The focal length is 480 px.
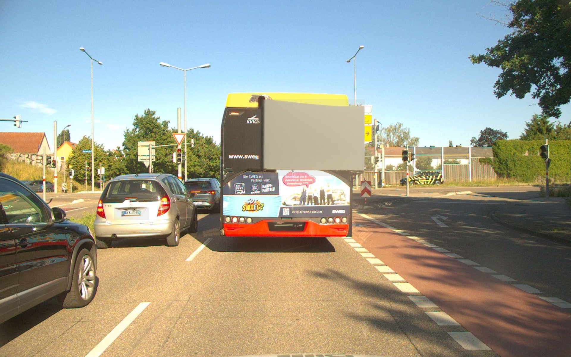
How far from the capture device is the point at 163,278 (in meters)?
7.30

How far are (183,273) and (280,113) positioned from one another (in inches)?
129

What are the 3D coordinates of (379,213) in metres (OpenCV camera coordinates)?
(3.67, 1.48, 19.84)

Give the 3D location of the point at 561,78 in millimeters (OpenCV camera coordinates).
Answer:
(8940, -3041, 15804)

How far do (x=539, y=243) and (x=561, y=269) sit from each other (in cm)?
335

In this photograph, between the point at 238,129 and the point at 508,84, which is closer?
the point at 238,129

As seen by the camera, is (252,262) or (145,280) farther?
(252,262)

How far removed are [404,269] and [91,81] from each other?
42718 millimetres

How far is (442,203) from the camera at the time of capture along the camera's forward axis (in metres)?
25.3

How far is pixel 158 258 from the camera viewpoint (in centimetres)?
916

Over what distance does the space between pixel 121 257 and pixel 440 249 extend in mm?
6607

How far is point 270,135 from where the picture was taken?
29.7 feet

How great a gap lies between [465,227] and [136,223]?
385 inches

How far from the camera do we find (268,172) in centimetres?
907

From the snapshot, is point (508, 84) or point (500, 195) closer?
point (508, 84)

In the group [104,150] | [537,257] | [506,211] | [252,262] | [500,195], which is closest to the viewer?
[252,262]

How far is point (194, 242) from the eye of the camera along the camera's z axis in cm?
1129

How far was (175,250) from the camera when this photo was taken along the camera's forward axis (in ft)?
33.0

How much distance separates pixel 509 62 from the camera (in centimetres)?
1250

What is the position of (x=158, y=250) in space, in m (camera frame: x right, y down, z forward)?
(-2.82, 1.52, 10.29)

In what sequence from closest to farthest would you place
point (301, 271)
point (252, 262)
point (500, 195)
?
1. point (301, 271)
2. point (252, 262)
3. point (500, 195)

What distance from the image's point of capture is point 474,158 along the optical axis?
66.1 m

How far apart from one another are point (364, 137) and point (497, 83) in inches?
640
